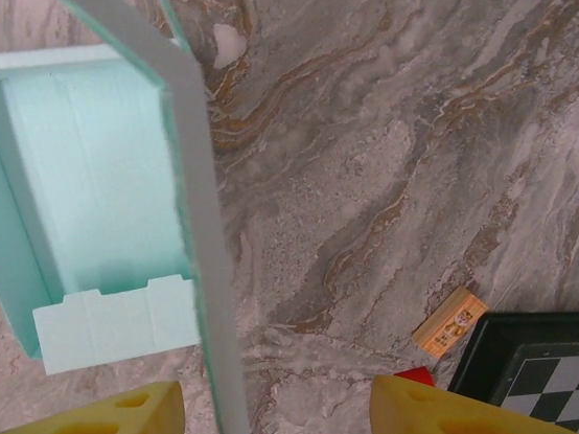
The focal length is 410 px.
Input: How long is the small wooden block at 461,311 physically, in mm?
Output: 59 mm
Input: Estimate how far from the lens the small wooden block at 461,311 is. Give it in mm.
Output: 326 mm
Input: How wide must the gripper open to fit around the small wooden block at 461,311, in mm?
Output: 31 mm
